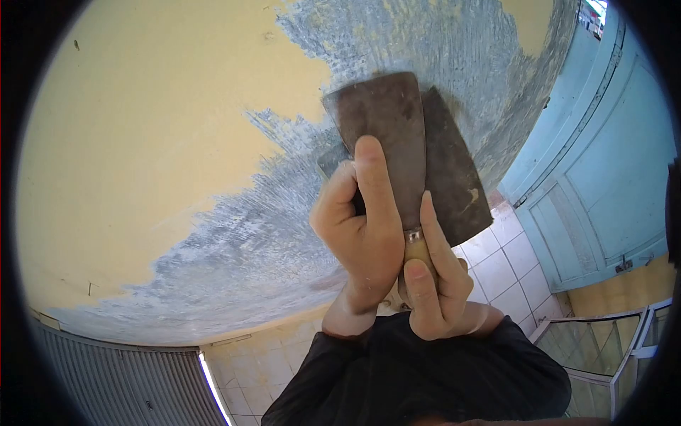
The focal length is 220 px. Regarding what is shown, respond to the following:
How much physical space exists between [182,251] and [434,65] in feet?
1.130

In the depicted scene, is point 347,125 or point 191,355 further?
point 191,355

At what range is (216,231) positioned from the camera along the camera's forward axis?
22.1cm

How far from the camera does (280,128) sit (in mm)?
149

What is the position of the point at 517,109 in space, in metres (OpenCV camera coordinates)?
(0.262, -0.161, 0.236)

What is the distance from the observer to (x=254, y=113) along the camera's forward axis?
0.129 metres

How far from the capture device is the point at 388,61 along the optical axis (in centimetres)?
13.0

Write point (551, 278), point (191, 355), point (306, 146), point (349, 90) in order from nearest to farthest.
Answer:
1. point (349, 90)
2. point (306, 146)
3. point (551, 278)
4. point (191, 355)

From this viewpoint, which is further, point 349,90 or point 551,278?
point 551,278

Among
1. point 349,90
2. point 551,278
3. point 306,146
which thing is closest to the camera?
point 349,90

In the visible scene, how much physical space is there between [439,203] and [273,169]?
0.481 feet

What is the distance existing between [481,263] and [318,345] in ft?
4.805

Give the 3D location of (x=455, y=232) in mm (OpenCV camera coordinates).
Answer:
(100, 17, 188)

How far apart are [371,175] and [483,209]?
119 millimetres

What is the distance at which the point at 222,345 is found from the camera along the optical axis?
148.9cm

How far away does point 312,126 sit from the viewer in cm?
16.2

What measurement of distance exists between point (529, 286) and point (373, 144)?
1839mm

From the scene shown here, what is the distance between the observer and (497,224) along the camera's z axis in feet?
4.724

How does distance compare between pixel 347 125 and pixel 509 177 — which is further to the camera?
pixel 509 177

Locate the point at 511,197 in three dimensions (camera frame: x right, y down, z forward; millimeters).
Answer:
(1372, -134, 1469)

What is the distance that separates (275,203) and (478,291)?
157.0 cm

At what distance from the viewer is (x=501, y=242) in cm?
137.1

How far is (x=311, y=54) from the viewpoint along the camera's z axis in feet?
0.353
